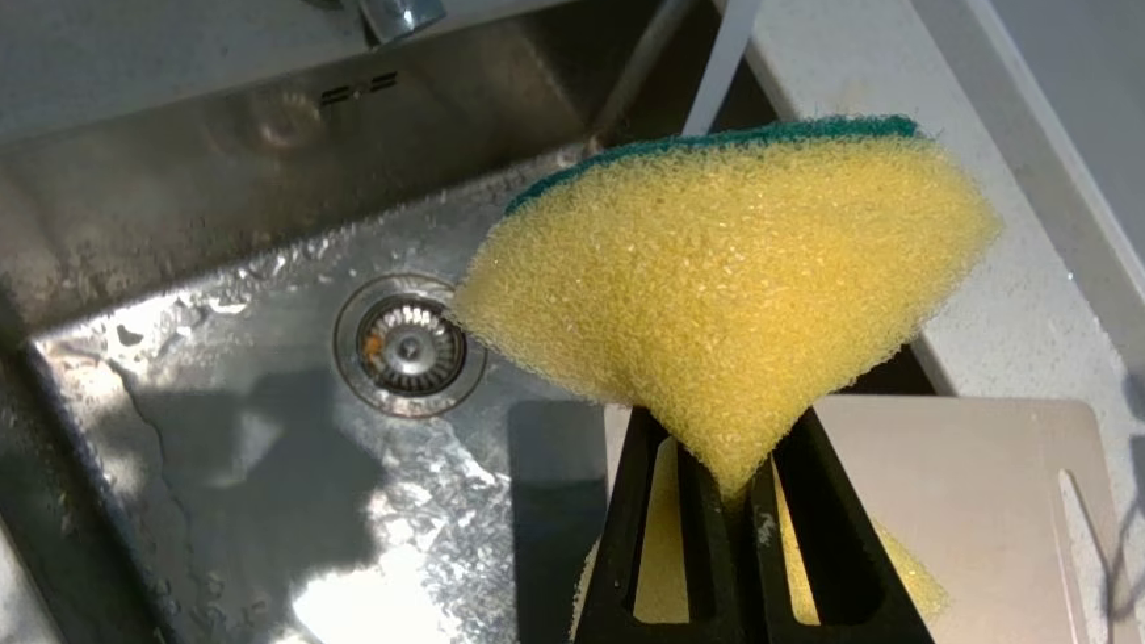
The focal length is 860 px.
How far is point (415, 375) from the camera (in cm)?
63.0
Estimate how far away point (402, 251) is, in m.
0.650
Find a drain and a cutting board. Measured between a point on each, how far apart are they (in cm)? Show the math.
Drain: pixel (410, 363), depth ≈ 63.0 cm
Cutting board: pixel (957, 461), depth ≈ 51.7 cm
Difference in the image plane ≈ 36.9 cm
Depth difference = 63.0 - 51.7 = 11.3 cm
Straight-line distance = sqrt(difference in the image plane^2 + depth difference^2) = sqrt(36.9^2 + 11.3^2) = 38.6 cm
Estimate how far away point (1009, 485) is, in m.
0.528
